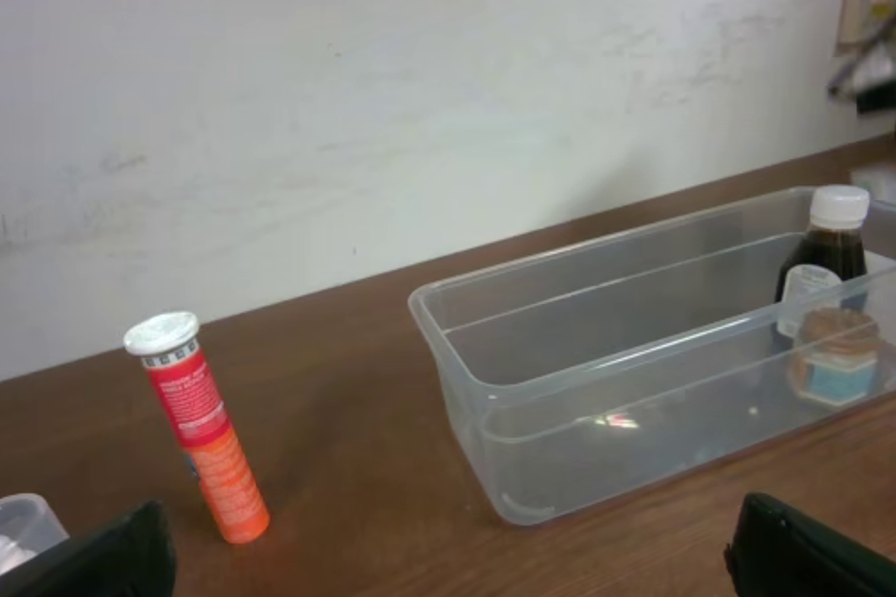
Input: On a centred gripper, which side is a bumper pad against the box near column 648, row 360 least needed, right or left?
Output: Left.
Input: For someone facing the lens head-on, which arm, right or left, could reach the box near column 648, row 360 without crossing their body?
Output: Left.
